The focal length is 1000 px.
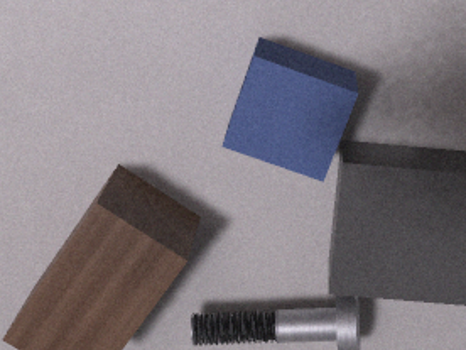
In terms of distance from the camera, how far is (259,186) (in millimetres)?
346

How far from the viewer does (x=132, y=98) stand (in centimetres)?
33.9

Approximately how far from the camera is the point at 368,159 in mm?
320

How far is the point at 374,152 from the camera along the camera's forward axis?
1.073 feet

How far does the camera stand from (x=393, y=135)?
33.6cm

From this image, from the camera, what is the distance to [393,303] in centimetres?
35.7
